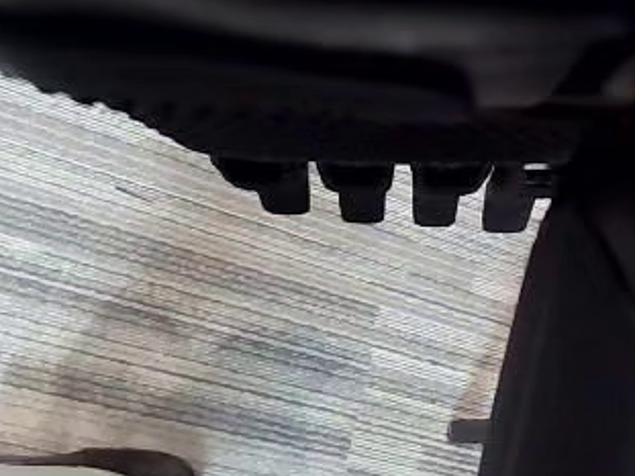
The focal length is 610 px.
Give me the range from the camera to the spot at [462, 144]. Report lengths in inches.
=> approx. 2.5 inches
Of the spot at [76, 1] and the spot at [217, 458], which sits deeper in the scene?
=> the spot at [217, 458]
What's the depth to the spot at [558, 440] (inches)?
=> approx. 1.7 inches
